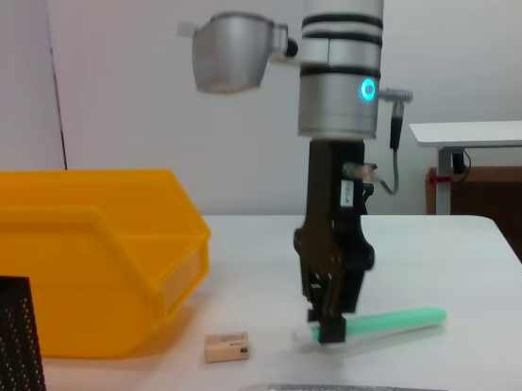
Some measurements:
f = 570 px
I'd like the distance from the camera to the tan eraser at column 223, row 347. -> Approximately 41.7 centimeters.
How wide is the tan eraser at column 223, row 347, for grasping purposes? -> Around 2.0 centimeters, I'd say.
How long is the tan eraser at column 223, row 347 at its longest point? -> Around 3.1 centimeters long.
